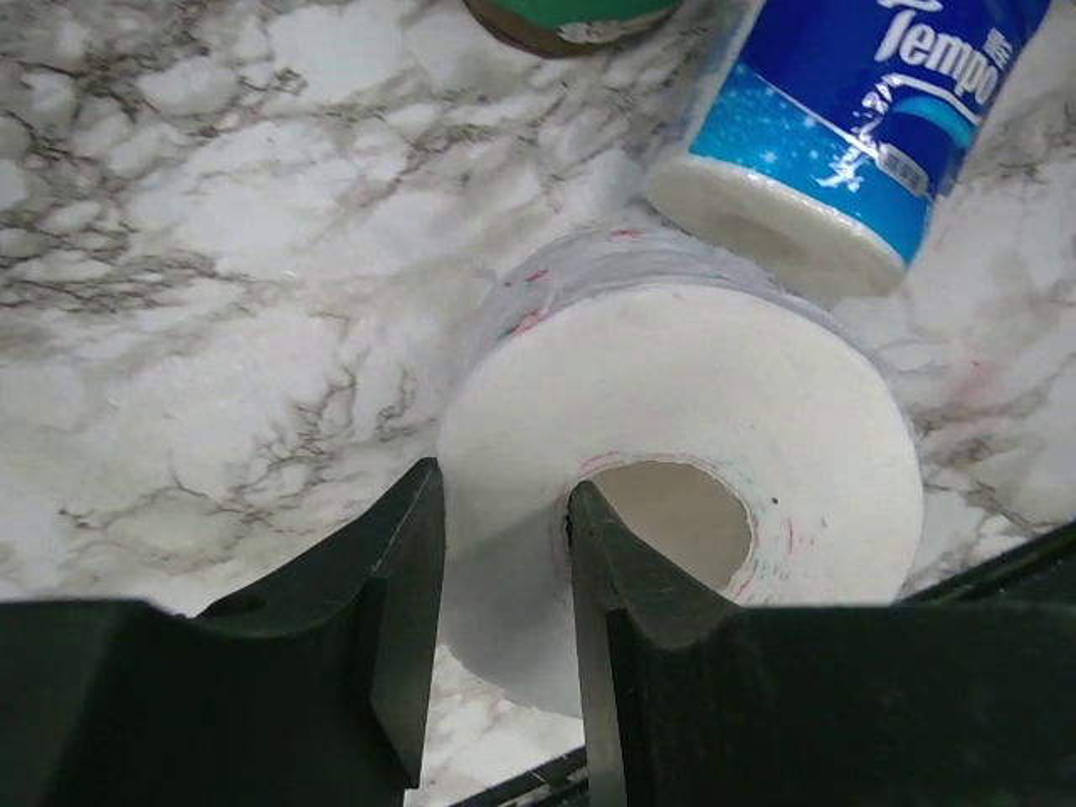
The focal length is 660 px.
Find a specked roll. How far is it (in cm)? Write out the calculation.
Pixel: (824, 135)
Edge pixels: (720, 37), (960, 166)
Apparent size = √((960 - 720)² + (166 - 37)²) = 272 px
Real size ≈ 9.6 cm
Depth = focal length × real size / apparent size = 660 × 9.6 / 272 = 23.3 cm
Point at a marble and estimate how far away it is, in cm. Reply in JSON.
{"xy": [263, 197], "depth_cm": 29.1}
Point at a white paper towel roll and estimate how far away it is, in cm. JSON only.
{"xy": [641, 352], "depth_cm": 13.0}
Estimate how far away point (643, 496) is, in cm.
14.3
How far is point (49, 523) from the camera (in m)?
0.30
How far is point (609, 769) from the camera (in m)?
0.07
